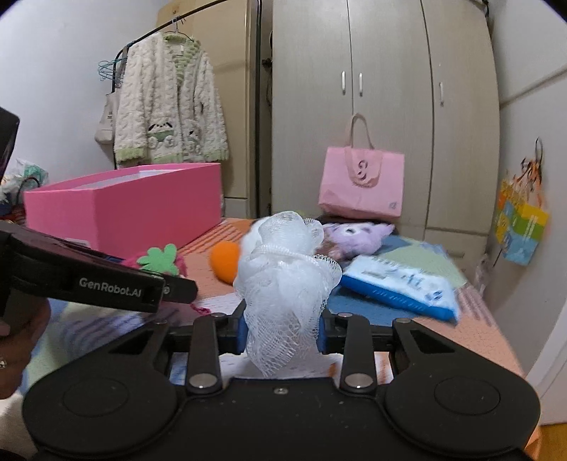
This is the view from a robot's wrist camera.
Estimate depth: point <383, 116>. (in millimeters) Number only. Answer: 930
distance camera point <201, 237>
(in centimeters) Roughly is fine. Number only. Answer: 41
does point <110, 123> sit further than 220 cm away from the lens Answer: No
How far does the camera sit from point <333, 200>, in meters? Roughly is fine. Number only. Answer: 0.96
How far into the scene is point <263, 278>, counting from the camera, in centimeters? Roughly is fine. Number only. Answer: 12
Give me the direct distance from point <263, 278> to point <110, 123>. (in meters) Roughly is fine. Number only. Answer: 1.52
